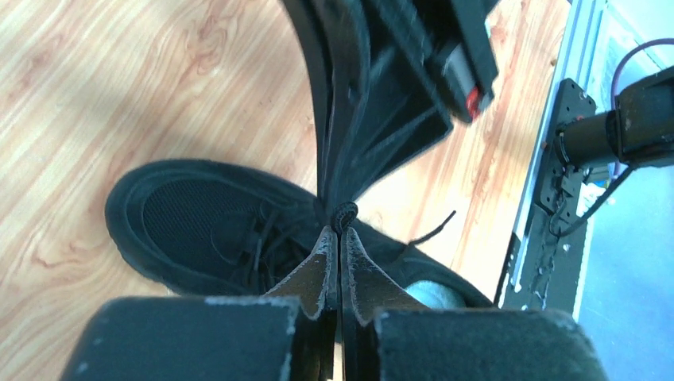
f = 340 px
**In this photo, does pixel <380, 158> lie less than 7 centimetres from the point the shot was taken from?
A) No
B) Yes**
A)

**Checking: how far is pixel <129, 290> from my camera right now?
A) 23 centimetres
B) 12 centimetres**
A)

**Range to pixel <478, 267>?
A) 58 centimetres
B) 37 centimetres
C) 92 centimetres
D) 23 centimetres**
B)

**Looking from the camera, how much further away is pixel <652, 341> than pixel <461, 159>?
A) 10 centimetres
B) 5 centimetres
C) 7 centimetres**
A)

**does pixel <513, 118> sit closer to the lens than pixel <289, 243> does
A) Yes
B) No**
B)

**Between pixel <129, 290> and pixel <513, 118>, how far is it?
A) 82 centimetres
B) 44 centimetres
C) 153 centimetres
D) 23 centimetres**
B)

